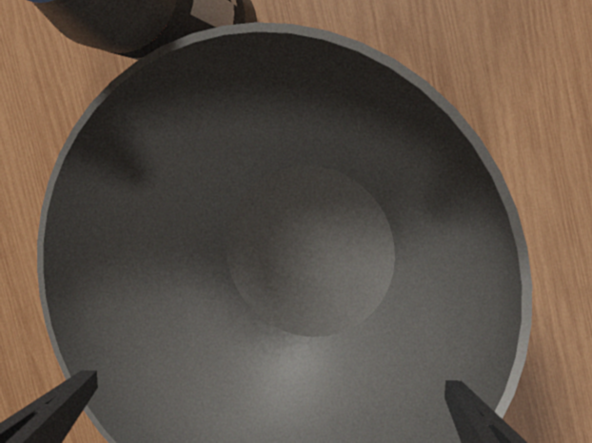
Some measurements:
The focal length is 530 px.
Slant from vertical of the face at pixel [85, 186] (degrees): 22 deg
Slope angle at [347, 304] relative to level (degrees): 0 deg
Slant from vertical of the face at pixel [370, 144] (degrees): 40 deg
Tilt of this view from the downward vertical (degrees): 19 deg
